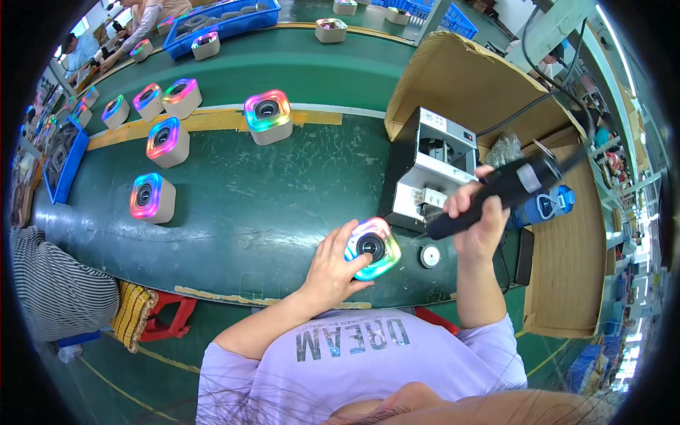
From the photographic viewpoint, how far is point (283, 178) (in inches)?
16.32

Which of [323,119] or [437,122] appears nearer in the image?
[437,122]

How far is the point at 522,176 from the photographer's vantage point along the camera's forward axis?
14.8 centimetres

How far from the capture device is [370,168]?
0.45 metres

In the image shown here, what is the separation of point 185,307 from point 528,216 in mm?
1341

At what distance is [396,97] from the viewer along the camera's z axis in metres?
0.35

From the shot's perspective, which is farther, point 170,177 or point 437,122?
point 170,177

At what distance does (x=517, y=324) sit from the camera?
436mm

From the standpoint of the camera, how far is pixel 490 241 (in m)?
0.20

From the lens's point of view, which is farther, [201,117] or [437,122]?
[201,117]

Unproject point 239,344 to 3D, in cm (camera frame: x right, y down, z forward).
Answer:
(-16.9, 20.4, 28.1)

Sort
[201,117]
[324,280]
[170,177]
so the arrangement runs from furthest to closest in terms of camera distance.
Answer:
[201,117] → [170,177] → [324,280]

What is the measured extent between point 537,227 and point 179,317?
1506 millimetres

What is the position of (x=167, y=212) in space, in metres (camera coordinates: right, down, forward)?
(-0.375, -0.013, 0.352)

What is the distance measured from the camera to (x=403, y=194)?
35.6 cm

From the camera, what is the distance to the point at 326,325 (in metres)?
0.30

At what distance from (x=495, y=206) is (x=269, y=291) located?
1.211ft

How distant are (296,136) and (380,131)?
0.19m

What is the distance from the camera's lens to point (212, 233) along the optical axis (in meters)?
0.37

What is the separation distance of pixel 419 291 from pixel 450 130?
0.32 m

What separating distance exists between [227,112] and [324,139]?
0.25m

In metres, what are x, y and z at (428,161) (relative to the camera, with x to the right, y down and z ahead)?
(0.127, -0.085, 0.302)

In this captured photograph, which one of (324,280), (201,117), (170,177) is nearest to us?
(324,280)
